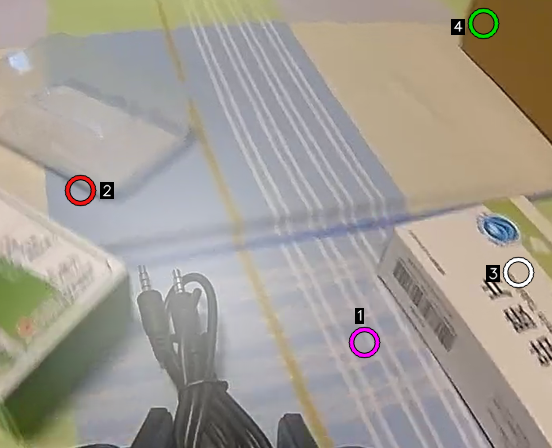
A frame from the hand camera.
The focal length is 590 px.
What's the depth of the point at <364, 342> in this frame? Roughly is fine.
0.20 m.

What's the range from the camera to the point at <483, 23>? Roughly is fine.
0.34 m.

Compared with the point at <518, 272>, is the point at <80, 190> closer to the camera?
No.

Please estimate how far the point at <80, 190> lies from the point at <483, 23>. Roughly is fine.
0.26 m.

